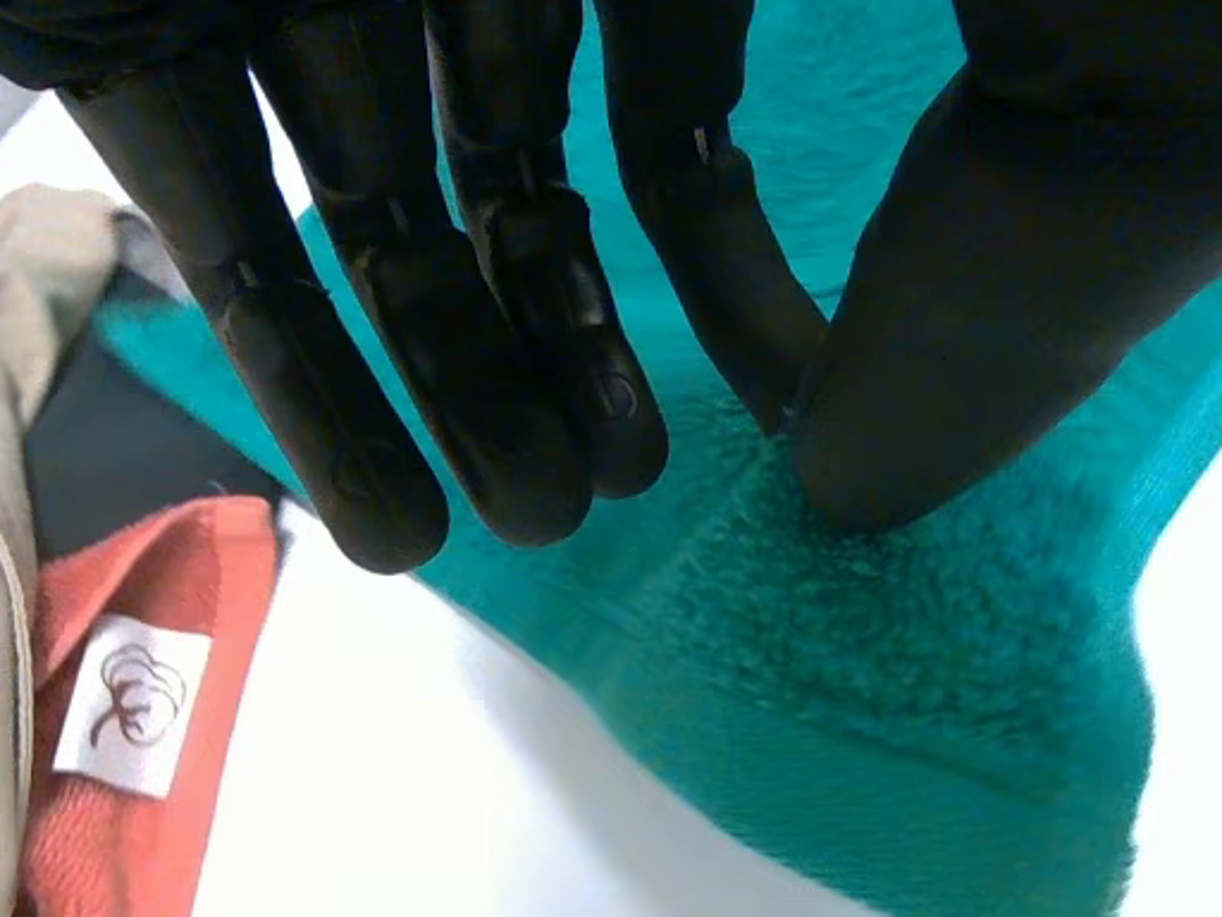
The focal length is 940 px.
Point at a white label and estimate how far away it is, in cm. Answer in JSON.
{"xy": [142, 672], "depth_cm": 27.5}
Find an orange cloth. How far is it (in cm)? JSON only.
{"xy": [108, 856], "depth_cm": 24.7}
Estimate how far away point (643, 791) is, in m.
0.23
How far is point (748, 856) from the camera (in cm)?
21.3
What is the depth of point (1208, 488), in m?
0.21
